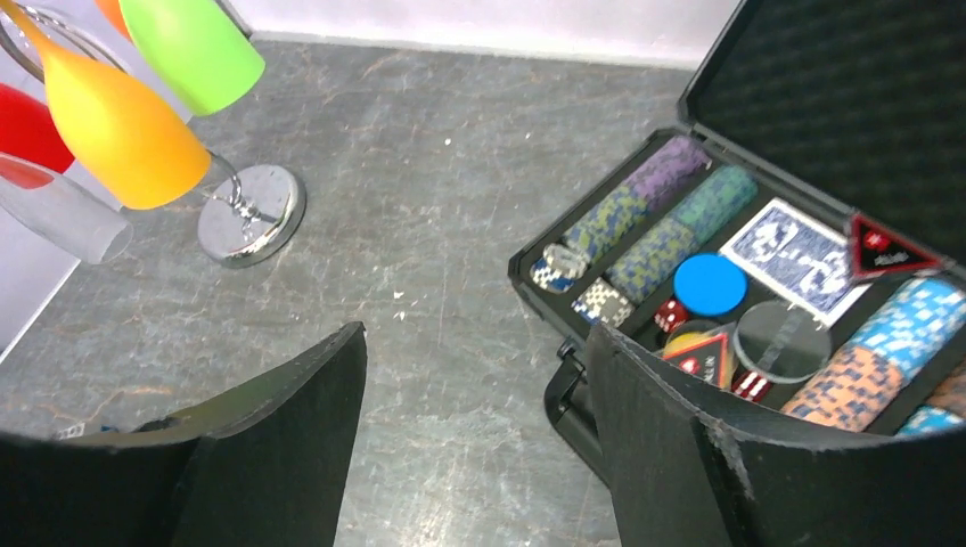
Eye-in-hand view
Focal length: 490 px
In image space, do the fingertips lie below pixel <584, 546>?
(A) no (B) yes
A
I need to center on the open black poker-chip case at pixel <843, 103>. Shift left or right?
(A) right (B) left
A
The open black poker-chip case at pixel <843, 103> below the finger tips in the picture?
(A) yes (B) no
B
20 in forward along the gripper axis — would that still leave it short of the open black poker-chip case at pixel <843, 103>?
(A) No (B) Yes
A
